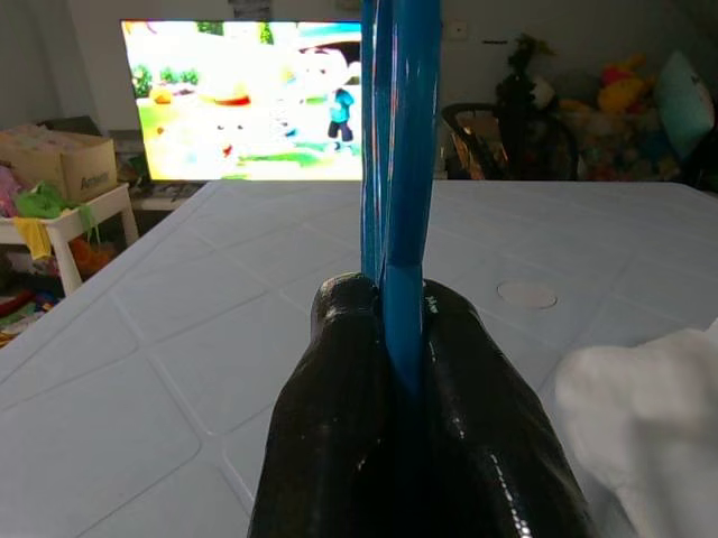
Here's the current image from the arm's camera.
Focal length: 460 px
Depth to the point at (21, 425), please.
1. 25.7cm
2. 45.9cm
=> 1
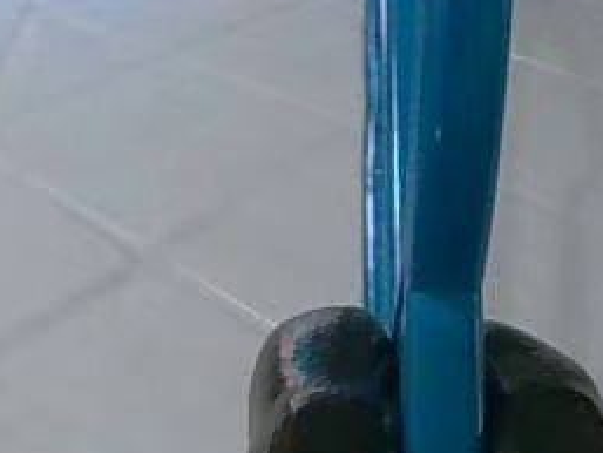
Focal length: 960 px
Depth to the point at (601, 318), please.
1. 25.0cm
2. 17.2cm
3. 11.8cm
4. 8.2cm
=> 1
